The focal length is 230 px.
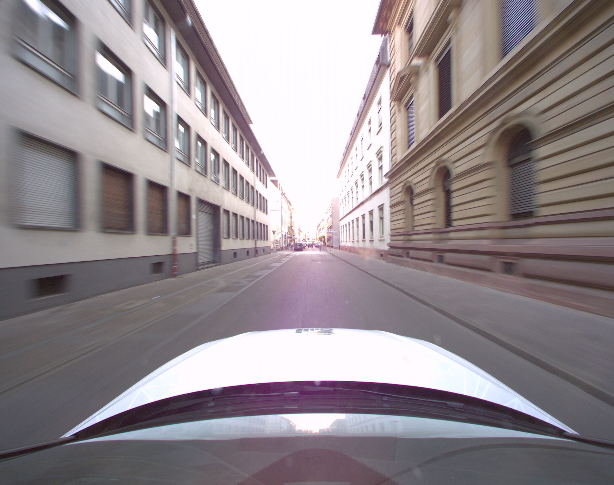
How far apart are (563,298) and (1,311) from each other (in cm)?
1119

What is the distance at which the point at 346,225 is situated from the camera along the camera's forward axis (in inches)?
1415

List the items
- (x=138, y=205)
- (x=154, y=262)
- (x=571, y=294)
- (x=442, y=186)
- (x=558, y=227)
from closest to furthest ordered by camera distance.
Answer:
(x=571, y=294) → (x=558, y=227) → (x=138, y=205) → (x=154, y=262) → (x=442, y=186)

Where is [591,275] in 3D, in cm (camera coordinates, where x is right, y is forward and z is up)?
(522, 428, -64)

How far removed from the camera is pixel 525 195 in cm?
631

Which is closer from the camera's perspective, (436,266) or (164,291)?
(164,291)

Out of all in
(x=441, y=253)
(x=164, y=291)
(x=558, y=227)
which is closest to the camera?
(x=558, y=227)

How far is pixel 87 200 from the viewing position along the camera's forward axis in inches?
244

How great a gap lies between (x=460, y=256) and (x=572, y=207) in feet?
11.7

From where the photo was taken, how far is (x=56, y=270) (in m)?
5.42

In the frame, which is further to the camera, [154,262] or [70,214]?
[154,262]

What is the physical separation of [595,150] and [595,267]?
7.20 ft

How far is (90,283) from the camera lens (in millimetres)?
6248

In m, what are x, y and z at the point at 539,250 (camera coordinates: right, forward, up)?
(5.19, 5.22, -0.22)

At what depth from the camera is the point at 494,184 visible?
22.9 feet

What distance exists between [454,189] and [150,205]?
38.0 feet

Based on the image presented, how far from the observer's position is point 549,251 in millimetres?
5010

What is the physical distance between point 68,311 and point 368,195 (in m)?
21.0

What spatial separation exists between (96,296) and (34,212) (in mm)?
2524

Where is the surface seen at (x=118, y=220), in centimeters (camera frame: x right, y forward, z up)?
(-626, 746, 66)

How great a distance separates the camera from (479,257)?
7177 mm

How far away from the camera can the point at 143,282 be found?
820 centimetres

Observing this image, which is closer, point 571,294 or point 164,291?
point 571,294
